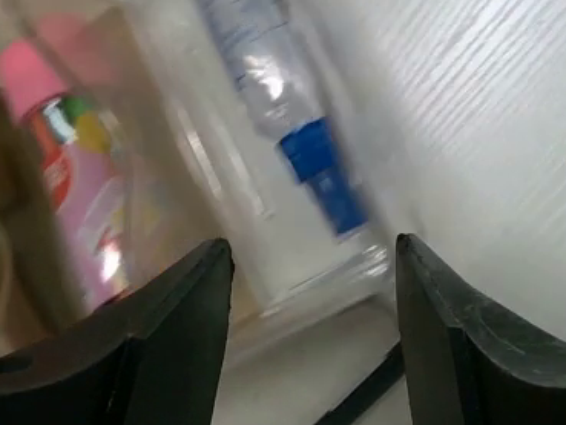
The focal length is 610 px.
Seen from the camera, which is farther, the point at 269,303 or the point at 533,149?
the point at 269,303

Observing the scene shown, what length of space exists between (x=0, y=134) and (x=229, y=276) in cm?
20.0

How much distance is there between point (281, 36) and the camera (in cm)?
20.9

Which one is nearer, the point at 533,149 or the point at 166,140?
the point at 533,149

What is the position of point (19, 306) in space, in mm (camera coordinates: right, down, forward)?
(-120, 42, 290)

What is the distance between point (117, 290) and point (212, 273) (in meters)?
0.107

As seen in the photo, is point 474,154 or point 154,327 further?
point 474,154

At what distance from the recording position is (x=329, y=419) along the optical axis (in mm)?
241

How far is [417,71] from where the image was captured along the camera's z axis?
21.5 centimetres

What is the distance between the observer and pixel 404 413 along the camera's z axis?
228 millimetres

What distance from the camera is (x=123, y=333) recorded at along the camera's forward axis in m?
0.090

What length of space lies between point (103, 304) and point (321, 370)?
0.281 feet

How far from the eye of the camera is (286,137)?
20.7cm

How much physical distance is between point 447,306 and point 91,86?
0.182 m

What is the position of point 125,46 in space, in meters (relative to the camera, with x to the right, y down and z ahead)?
(-0.067, -0.071, 0.261)

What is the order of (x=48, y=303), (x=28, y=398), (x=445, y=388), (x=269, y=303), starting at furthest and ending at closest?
(x=48, y=303)
(x=269, y=303)
(x=445, y=388)
(x=28, y=398)

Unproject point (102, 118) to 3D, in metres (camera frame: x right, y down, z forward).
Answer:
(-0.068, -0.036, 0.233)

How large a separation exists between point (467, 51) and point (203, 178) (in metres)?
0.118

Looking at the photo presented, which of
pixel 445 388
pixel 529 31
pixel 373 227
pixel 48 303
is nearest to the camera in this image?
pixel 445 388

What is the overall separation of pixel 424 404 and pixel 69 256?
0.169 metres

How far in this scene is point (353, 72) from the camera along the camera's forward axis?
22.4cm

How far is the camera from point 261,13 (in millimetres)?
209

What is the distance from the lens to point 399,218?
222 millimetres
